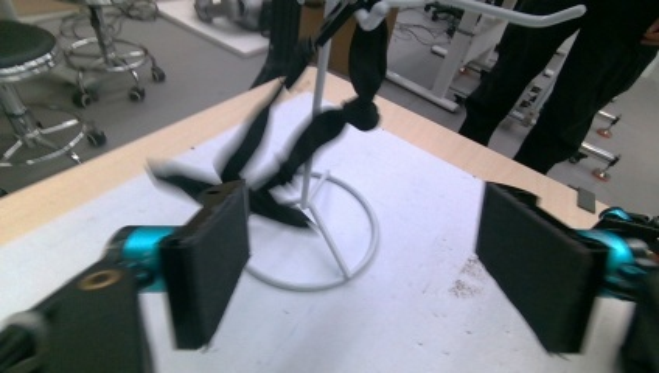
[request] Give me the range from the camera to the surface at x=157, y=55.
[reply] 69.9 inches
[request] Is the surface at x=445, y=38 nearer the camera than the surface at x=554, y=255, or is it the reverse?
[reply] the surface at x=554, y=255
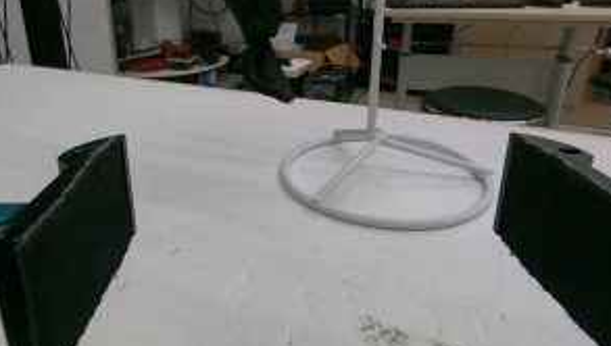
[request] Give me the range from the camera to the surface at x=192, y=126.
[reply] 15.6 inches
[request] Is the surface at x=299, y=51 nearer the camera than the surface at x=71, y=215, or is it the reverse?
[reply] the surface at x=71, y=215
